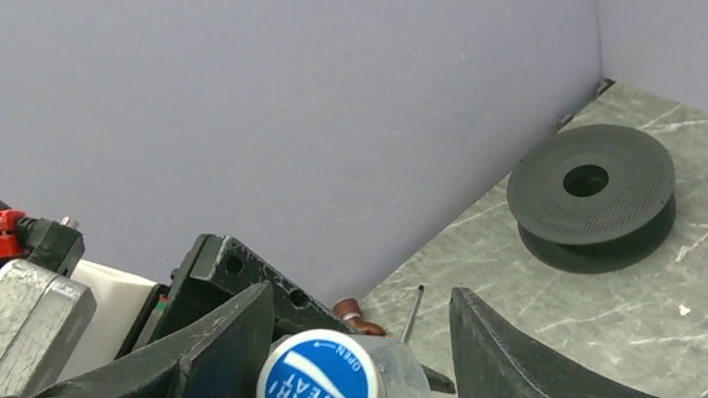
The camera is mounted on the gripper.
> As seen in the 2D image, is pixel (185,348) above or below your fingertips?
Below.
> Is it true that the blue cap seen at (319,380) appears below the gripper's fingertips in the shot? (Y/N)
Y.
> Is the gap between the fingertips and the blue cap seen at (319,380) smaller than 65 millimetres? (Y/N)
Y.
